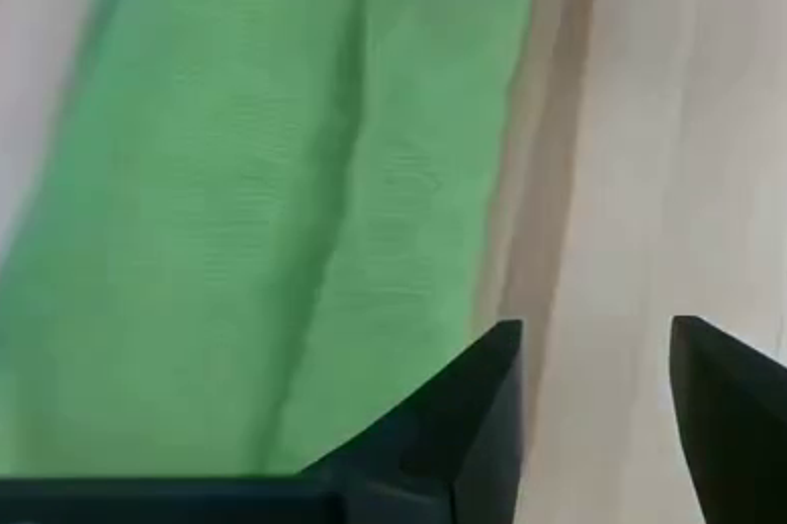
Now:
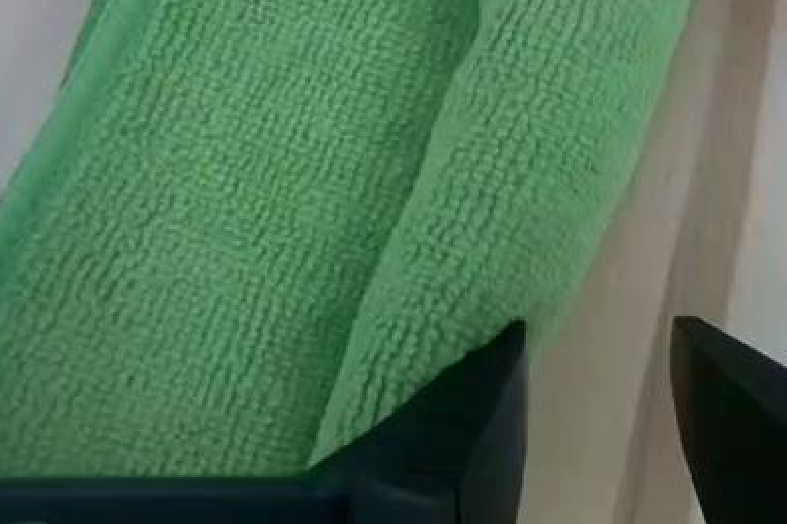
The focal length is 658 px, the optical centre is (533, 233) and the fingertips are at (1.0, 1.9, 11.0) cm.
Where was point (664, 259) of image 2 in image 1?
[502, 260]
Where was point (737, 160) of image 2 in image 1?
[561, 183]
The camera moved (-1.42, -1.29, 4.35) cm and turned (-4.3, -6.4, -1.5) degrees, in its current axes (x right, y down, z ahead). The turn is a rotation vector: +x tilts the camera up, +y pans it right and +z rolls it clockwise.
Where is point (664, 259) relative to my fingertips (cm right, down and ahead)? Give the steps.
Match in image 1: (502, 260)
Lens distortion: small
Without the rotation = (502, 260) rotated by (4.3, 6.4, 1.5) degrees = (576, 211)
Shift in x = 576 - 664 = -88 px
Pixels from centre = 576 - 533 = 43 px
Depth = (focal length * move right - pixels from centre * move ahead) / shift = (658 * (-1.42) - 43 * 4.35) / (-88) = (-934.36 - 187.05) / (-88) = -1121.41 / (-88) = 12.7 cm
Right of the camera = (x - centre x) * depth / focal length = (664 - 533) * 12.7 / 658 = 2.5 cm
Down from the camera = (y - centre y) * depth / focal length = (259 - 233) * 12.7 / 658 = 0.5 cm
From the fingertips = (right, down, depth) - fingertips = (2.5, 0.5, 12.7) - (1.0, 1.9, 11.0) = (1.5, -1.4, 1.7) cm
Would closing now pinch that exact spot? no
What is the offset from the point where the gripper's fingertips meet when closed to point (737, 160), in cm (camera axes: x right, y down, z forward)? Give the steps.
Match in image 1: (561, 183)
Lens distortion: small
Without the rotation = (561, 183) rotated by (4.3, 6.4, 1.5) degrees = (638, 134)
Shift in x = 638 - 737 = -99 px
Pixels from centre = 638 - 533 = 105 px
Depth = (focal length * move right - pixels from centre * move ahead) / shift = (658 * (-1.42) - 105 * 4.35) / (-99) = (-934.36 - 456.75) / (-99) = -1391.11 / (-99) = 14.1 cm
Right of the camera = (x - centre x) * depth / focal length = (737 - 533) * 14.1 / 658 = 4.4 cm
Down from the camera = (y - centre y) * depth / focal length = (160 - 233) * 14.1 / 658 = -1.6 cm
From the fingertips = (right, down, depth) - fingertips = (4.4, -1.6, 14.1) - (1.0, 1.9, 11.0) = (3.4, -3.5, 3.1) cm
Would closing now pinch that exact spot? no
